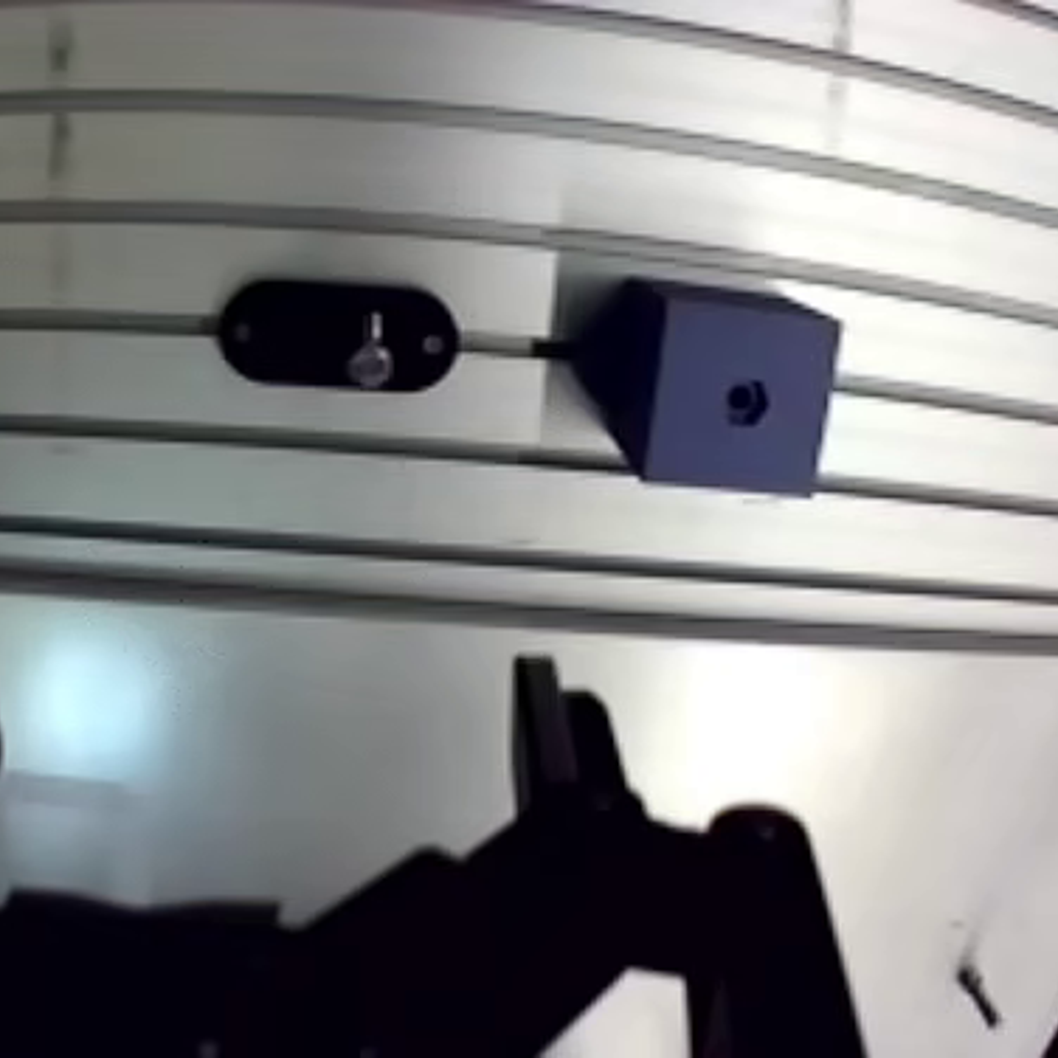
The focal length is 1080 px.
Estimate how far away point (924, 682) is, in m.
0.533
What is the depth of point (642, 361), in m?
0.426
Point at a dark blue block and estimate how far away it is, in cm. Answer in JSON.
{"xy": [702, 361], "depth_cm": 40.7}
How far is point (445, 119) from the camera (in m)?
0.440
